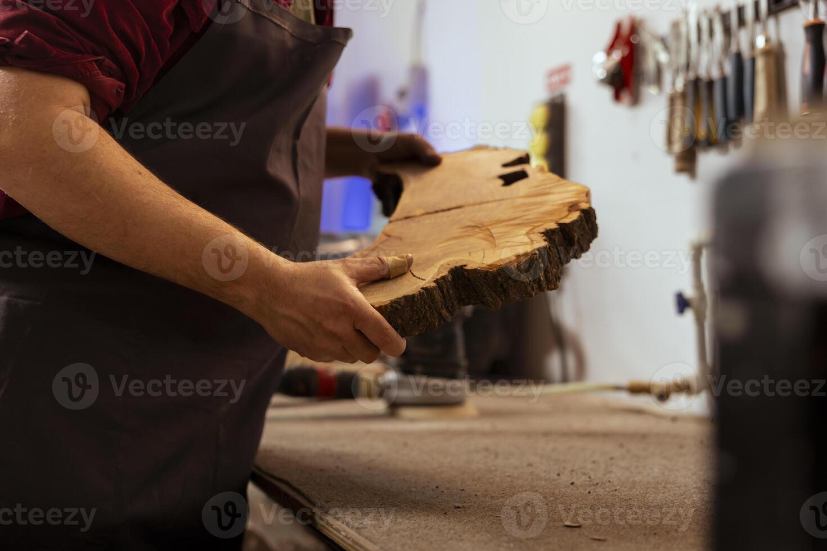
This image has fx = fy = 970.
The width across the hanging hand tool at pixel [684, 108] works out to 0.1 ft.
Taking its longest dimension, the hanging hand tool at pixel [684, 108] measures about 0.9 ft.
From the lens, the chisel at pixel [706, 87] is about 5.2 ft away.
